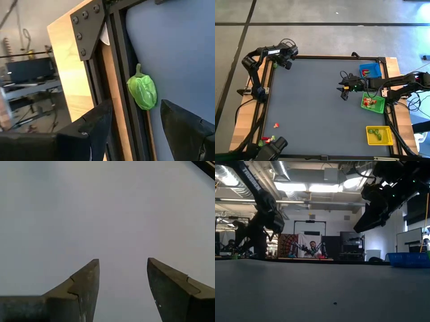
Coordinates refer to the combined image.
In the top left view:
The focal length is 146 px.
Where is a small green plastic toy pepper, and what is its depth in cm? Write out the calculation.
Location: (142, 91)
Edge pixels: (134, 74), (153, 107)
Span in the image = sqrt((153 - 134)**2 + (107 - 74)**2) = 38 px
Actual span ~ 3.7 cm
Depth = focal length * actual span / span in the image = 146 * 3.7 / 38 = 14.2 cm
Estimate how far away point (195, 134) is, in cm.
6.0
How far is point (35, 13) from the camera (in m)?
1.922
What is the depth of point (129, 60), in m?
0.146
